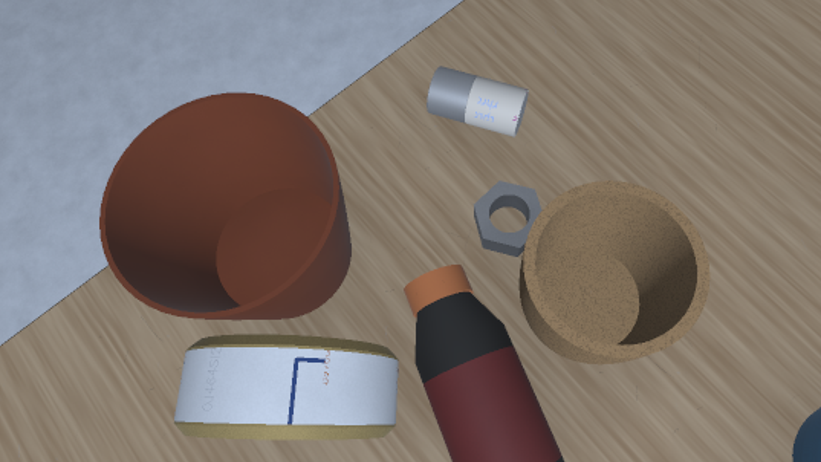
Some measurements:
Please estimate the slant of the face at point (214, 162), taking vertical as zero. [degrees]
9
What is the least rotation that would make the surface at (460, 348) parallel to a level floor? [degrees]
2
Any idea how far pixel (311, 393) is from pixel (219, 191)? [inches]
5.2
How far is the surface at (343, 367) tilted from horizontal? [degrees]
42
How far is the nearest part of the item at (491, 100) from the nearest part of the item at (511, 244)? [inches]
1.2
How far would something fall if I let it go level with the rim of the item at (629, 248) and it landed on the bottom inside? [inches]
2.5
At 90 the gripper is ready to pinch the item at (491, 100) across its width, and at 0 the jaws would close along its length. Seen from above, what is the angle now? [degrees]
20
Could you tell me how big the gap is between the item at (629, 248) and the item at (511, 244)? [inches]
0.2
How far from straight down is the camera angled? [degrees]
20
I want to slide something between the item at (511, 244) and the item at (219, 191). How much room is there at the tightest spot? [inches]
2.5
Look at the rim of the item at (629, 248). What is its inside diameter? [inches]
2.4
